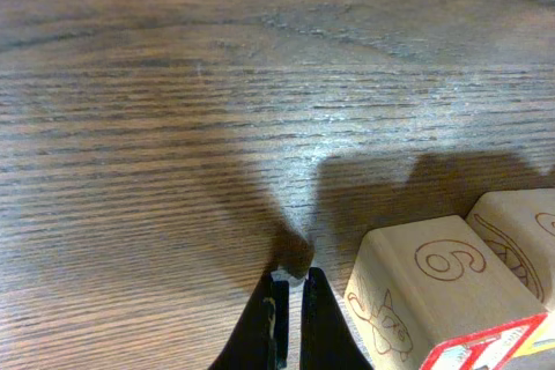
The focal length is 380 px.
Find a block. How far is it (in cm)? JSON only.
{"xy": [445, 312], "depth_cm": 7.4}
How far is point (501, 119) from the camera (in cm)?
8.4
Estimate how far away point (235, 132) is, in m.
0.066
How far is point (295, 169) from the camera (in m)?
0.075
